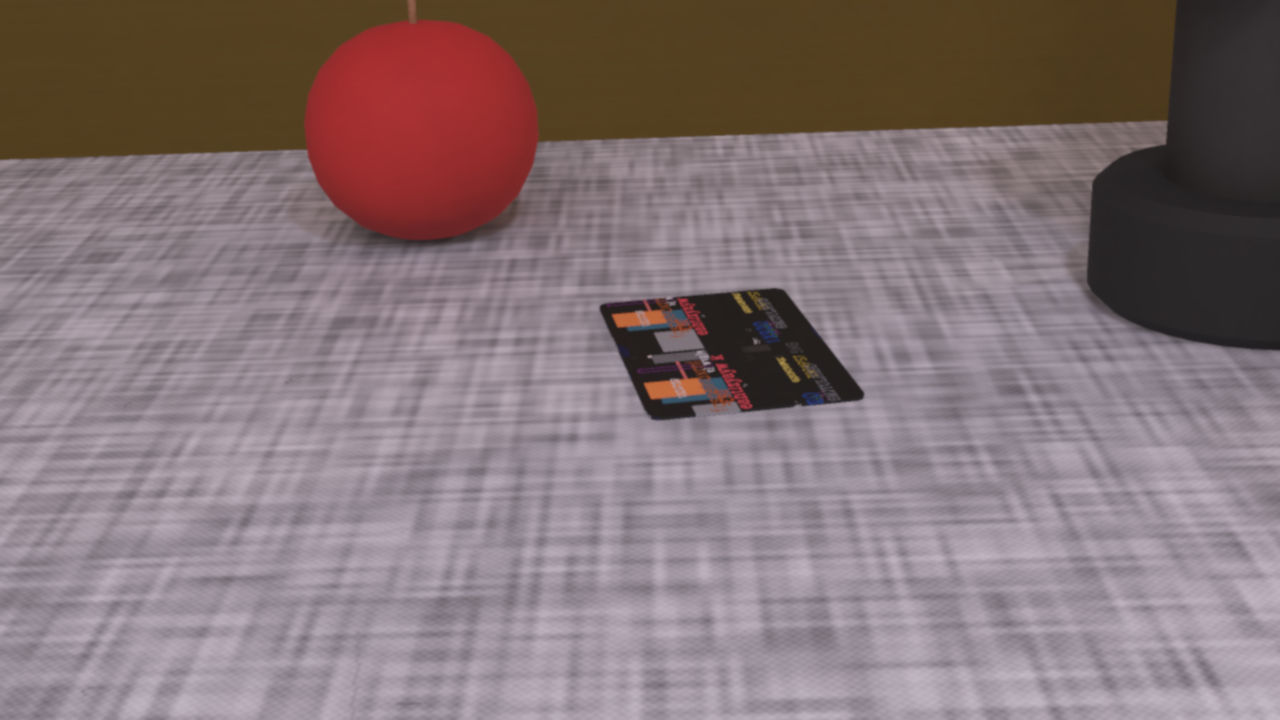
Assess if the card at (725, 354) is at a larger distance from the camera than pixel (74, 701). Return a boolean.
True
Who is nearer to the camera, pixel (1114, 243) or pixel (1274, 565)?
Pixel (1274, 565)
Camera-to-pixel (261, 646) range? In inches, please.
12.7 inches
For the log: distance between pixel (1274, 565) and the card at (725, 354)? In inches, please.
6.2 inches
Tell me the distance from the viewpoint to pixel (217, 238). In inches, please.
22.4 inches
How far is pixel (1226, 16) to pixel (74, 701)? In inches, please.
12.4 inches
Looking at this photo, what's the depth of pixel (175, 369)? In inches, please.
18.0 inches
